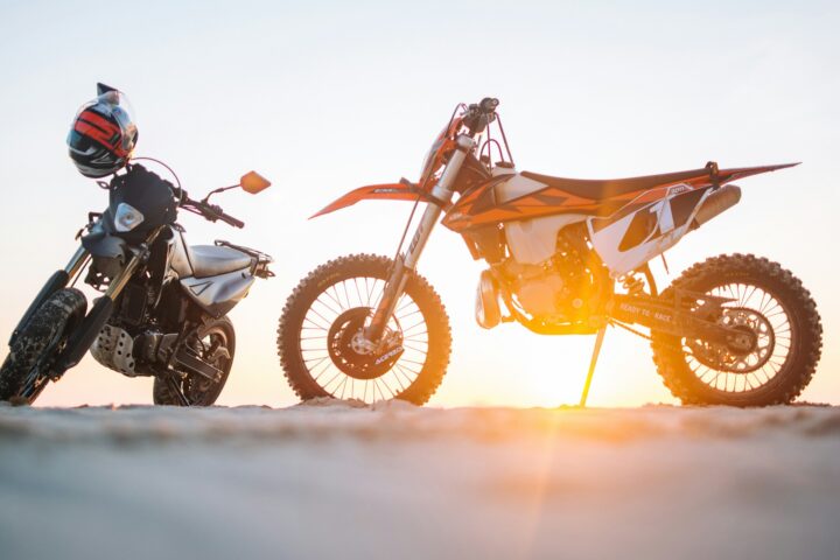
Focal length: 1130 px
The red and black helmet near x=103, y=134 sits four hundred thirty-eight centimetres from the camera.
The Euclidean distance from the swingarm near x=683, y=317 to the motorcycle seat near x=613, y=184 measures fifty-nine centimetres.
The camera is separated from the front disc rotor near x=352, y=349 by four hundred fifty-seven centimetres.
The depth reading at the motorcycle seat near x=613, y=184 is four hundred forty-three centimetres.
